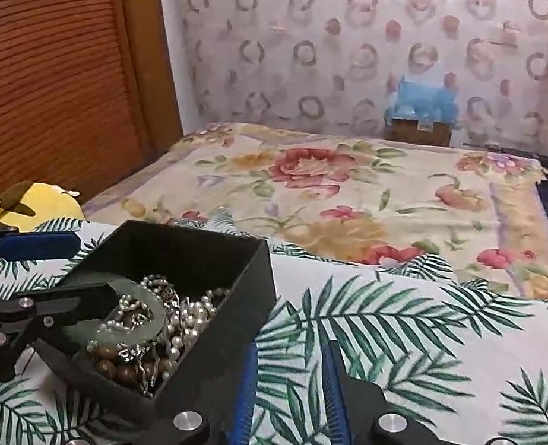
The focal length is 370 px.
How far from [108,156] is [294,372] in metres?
1.20

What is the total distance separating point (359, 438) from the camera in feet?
0.23

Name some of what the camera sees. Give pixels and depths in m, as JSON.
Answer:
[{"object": "floral bedspread", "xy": [351, 194], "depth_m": 0.983}, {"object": "yellow plush toy", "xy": [24, 203], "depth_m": 0.654}]

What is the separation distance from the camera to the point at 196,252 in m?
0.26

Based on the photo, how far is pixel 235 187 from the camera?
108.7 centimetres

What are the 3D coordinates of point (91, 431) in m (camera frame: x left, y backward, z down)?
(0.117, -0.180, 0.127)

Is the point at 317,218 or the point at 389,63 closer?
the point at 317,218

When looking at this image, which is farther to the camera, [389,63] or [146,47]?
[389,63]

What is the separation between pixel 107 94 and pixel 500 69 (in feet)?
5.92

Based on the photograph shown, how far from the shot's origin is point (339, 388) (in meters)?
0.09

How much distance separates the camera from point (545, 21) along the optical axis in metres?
1.24

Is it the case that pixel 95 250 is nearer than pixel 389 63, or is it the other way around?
pixel 95 250

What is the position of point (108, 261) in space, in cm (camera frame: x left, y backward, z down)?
(12.9, -26.4, 2.8)

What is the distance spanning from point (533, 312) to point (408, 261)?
1.462ft

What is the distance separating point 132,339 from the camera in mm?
197

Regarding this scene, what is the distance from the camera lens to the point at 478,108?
166.1cm

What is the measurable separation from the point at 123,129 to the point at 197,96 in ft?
3.73

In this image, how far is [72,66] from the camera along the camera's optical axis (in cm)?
96.8
